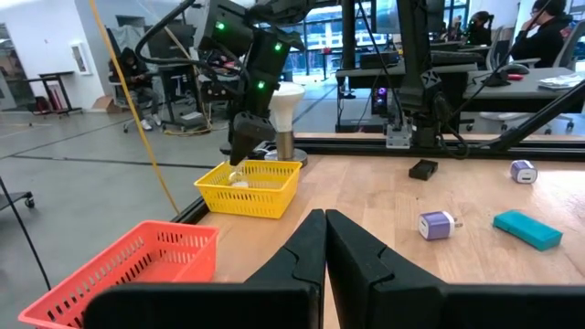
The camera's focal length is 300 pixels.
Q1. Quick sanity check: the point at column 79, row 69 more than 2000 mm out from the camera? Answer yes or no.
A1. Yes

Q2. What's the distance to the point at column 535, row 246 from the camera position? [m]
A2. Roughly 0.353 m

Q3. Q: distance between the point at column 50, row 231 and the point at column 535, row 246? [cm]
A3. Roughly 256.5 cm

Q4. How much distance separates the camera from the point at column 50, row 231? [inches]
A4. Roughly 78.3 in

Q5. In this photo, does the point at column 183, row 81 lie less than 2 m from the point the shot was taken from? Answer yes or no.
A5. No

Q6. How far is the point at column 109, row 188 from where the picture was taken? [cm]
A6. Roughly 256.4 cm

